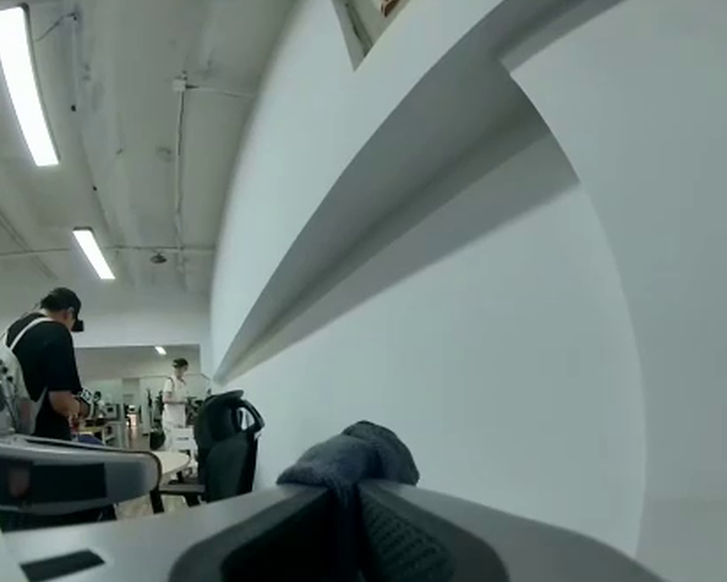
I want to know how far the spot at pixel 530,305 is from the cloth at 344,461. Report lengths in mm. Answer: 347 mm
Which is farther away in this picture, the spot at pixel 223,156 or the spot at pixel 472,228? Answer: The spot at pixel 223,156
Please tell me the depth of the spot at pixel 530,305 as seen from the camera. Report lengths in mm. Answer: 341 mm
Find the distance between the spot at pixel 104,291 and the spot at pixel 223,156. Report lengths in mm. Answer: 3320 mm
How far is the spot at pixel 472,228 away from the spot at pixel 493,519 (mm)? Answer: 434 mm
